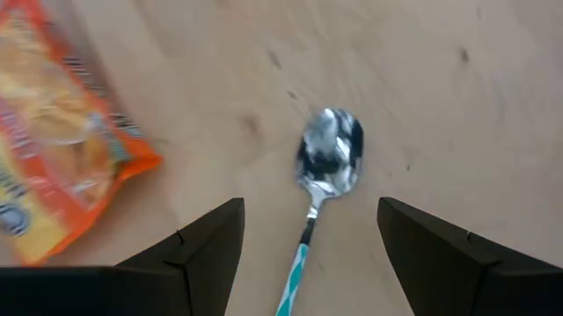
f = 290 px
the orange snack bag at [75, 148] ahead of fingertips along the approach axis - 6.6 centimetres
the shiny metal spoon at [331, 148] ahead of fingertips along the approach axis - 6.2 centimetres
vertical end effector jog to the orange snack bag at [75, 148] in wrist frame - Up by 0.2 centimetres
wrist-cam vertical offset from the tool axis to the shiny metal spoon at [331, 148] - Up by 0.4 centimetres
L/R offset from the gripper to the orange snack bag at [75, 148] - Left by 13.7 centimetres
